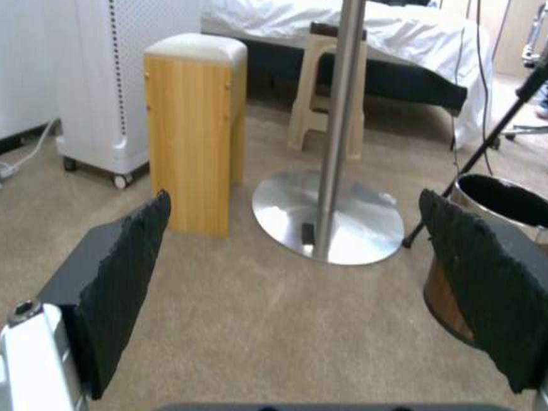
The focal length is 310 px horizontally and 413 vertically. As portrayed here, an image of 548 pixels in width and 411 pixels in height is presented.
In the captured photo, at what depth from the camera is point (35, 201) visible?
103.4cm

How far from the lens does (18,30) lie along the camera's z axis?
49.21 inches

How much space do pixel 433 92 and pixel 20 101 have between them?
2160mm

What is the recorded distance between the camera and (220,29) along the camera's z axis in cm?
208.4

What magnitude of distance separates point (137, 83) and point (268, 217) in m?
0.590

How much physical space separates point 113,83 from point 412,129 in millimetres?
1869

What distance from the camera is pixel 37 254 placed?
85.0 cm

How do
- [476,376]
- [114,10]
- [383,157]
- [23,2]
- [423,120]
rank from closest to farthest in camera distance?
[476,376] → [114,10] → [23,2] → [383,157] → [423,120]

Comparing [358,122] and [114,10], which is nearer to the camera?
[114,10]

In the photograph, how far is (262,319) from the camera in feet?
2.478

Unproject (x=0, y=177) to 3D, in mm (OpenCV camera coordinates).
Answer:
(-993, -77, 1099)

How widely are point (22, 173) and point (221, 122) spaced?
0.887 m

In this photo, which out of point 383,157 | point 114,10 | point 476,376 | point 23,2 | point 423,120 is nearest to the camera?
point 476,376

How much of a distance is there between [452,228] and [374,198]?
3.958ft

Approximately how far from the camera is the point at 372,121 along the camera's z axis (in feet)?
7.151

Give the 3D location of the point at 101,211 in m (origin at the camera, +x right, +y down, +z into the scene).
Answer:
(-0.583, 0.016, 1.029)

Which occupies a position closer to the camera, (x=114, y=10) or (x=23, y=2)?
(x=114, y=10)

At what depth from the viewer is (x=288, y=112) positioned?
2.146 meters

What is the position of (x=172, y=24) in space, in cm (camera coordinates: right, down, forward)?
(-39.8, -53.2, 119.2)

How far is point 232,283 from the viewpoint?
0.838 meters

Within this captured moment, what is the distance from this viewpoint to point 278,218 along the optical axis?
1072 mm

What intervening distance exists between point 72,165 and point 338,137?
1043 millimetres

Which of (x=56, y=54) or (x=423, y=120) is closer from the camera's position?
(x=56, y=54)
